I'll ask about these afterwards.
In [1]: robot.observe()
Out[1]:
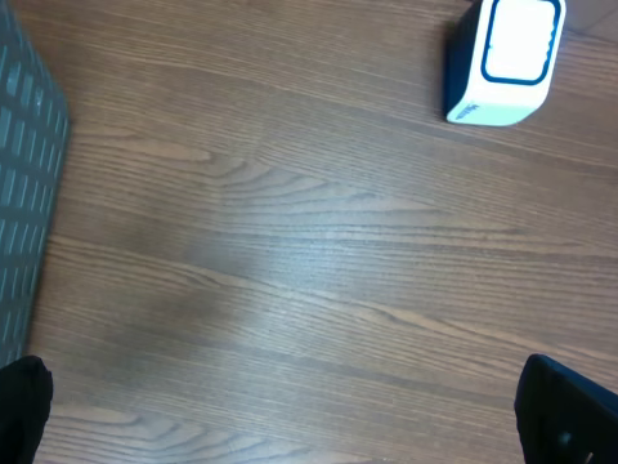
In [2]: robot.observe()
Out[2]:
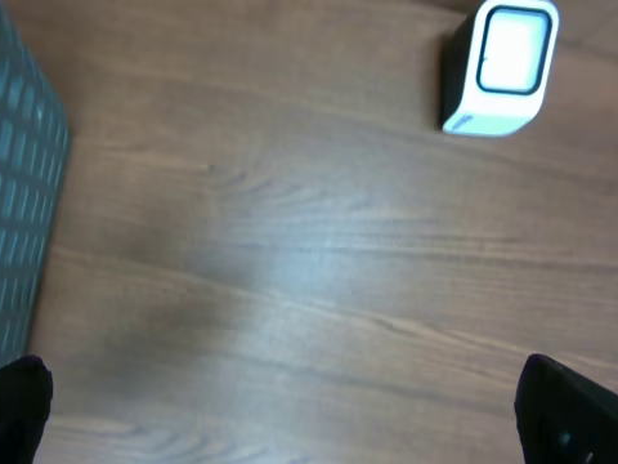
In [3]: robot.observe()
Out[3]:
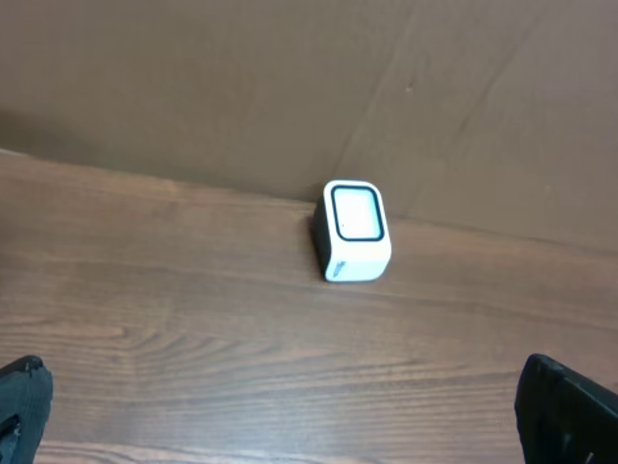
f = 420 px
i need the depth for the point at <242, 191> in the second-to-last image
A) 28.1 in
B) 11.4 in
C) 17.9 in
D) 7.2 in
C) 17.9 in
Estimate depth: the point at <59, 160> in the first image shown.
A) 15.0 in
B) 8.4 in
A) 15.0 in
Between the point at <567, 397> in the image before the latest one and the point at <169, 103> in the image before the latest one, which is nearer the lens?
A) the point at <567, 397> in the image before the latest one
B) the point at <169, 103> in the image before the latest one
A) the point at <567, 397> in the image before the latest one
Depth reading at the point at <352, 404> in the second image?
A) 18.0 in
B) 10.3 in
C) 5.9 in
A) 18.0 in
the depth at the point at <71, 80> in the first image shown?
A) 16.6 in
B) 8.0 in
A) 16.6 in
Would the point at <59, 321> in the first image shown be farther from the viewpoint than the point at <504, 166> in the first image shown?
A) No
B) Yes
A) No
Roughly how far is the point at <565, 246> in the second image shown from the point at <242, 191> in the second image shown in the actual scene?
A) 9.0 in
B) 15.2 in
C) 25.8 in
B) 15.2 in
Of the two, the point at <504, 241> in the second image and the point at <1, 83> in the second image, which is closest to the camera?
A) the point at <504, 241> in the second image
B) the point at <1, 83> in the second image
B) the point at <1, 83> in the second image
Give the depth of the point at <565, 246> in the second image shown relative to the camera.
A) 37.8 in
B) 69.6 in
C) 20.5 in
C) 20.5 in
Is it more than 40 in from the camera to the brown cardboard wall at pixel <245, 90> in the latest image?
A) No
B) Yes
A) No
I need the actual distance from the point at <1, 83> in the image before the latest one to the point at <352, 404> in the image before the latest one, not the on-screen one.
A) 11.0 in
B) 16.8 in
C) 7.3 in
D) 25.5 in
B) 16.8 in
